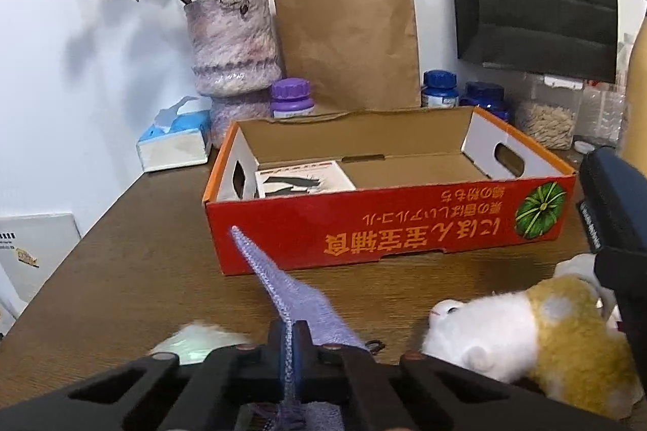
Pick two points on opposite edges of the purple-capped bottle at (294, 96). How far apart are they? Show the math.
Physical span ~ 5.3 cm
Edge pixels: (271, 100), (309, 95)
Span in the image = sqrt((309 - 271)**2 + (100 - 95)**2) = 38 px
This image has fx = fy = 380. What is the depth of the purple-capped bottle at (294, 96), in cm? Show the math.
Depth = focal length * physical span / span in the image = 380 * 5.3 / 38 = 53.0 cm
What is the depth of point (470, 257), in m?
0.300
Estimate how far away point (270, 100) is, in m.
0.542
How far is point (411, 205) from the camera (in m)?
0.275
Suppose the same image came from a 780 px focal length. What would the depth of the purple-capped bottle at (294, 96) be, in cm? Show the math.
Depth = focal length * physical span / span in the image = 780 * 5.3 / 38 = 108.8 cm
